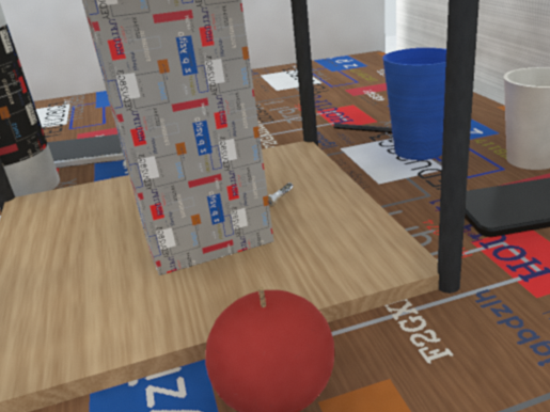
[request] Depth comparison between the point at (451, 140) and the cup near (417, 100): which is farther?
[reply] cup near (417, 100)
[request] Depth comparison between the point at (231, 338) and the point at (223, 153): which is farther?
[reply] point at (223, 153)
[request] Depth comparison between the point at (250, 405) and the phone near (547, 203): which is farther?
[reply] phone near (547, 203)
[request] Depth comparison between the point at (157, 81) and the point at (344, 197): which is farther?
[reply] point at (344, 197)
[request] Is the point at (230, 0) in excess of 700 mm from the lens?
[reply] No
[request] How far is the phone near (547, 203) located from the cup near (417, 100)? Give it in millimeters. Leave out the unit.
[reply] 158
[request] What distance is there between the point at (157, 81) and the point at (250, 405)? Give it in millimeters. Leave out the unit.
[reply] 195
